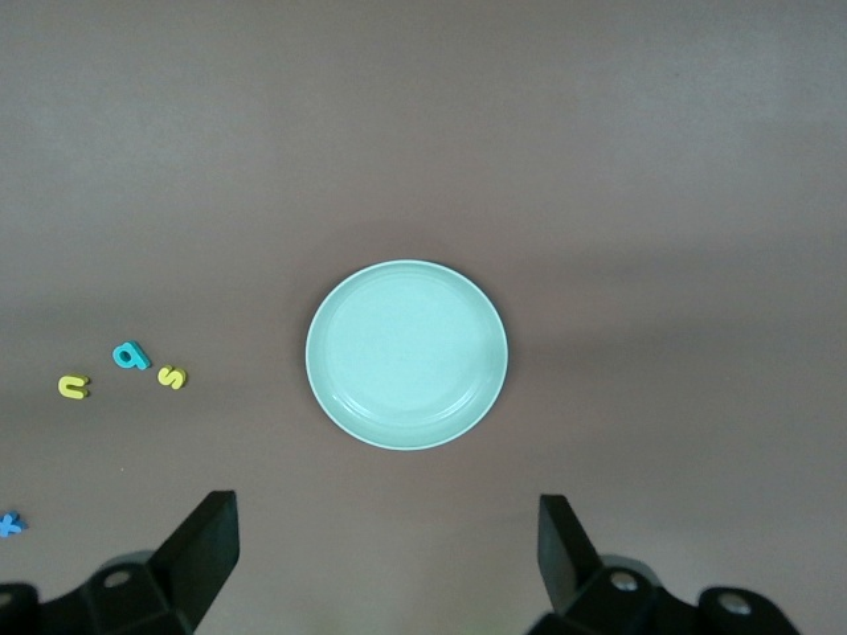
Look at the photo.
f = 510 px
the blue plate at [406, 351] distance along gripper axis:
36.4cm
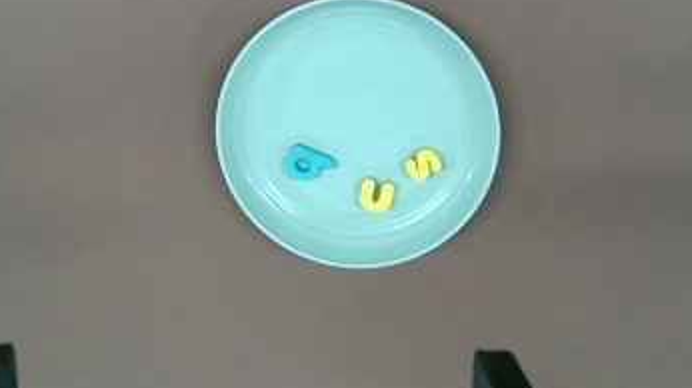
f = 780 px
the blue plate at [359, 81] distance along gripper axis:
39.6cm
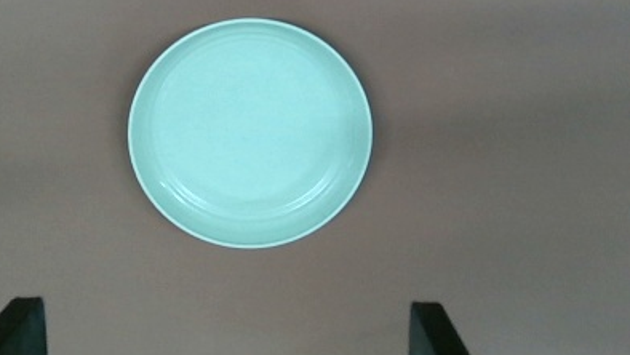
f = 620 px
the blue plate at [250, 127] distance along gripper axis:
36.4cm
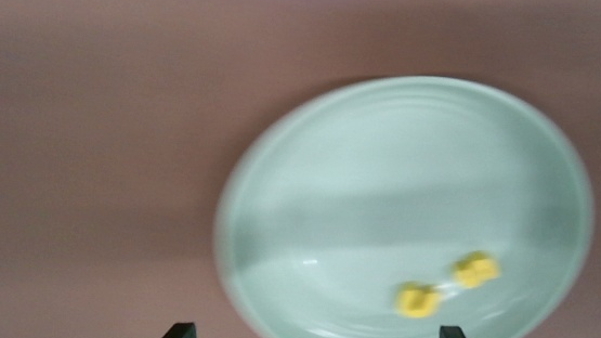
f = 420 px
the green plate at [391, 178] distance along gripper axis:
7.5cm
